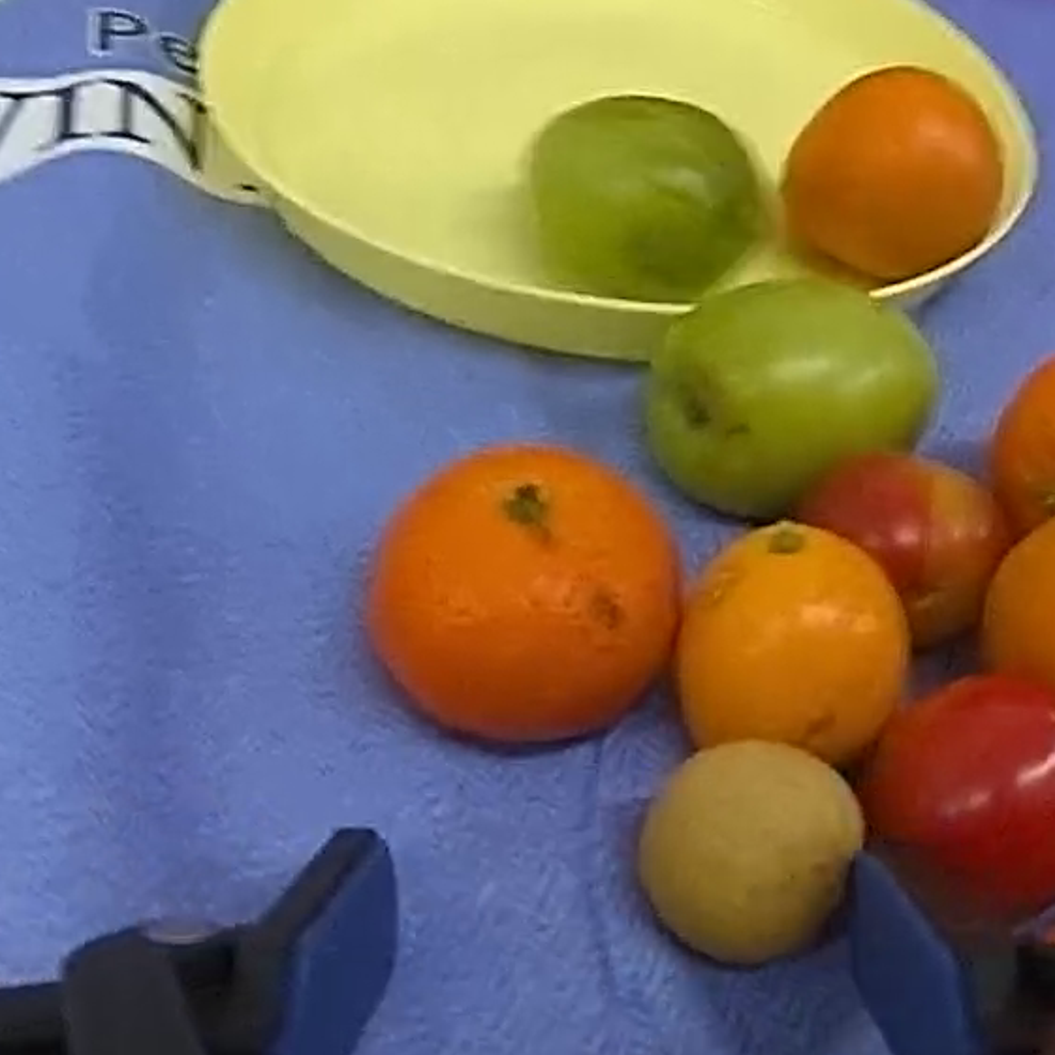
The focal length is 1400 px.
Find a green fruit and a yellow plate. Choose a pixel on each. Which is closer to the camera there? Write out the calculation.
Green fruit: pixel (770, 380), depth ~ 20.7 cm
Yellow plate: pixel (382, 74), depth ~ 30.6 cm
Comparison: 20.7 < 30.6
Answer: green fruit
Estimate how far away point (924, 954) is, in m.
0.112
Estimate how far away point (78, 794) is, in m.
0.163
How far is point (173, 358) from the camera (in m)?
0.226
